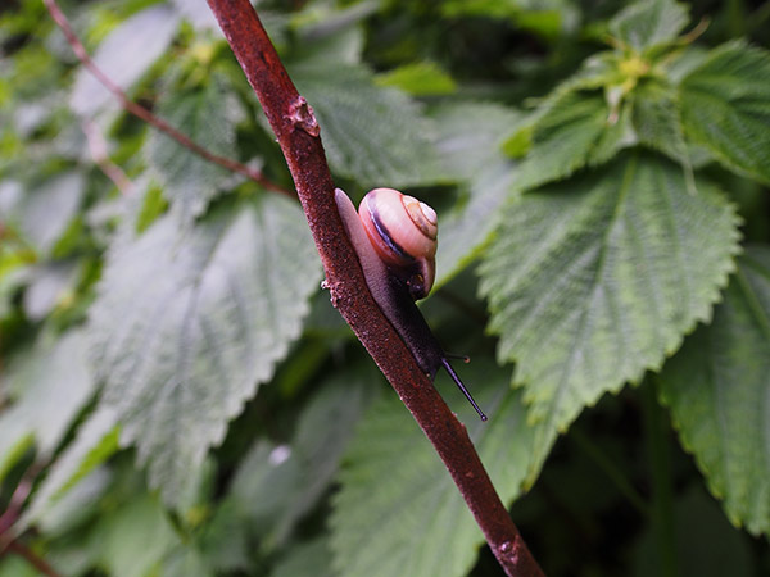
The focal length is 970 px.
The depth of the dark green leaf at (605, 280) is 18.4 cm.
The camera's distance to the pale green leaf at (199, 326) comes out to 20.6 cm.
The camera sees point (140, 349) at a depth of 20.7 cm.
In this image, the depth of point (620, 113) is roughly 20.1 cm.
In this photo, of point (733, 60) and point (321, 40), the one closer to the camera is point (733, 60).
Point (620, 113) and the pale green leaf at (199, 326) sit about 9.9 cm from each other.
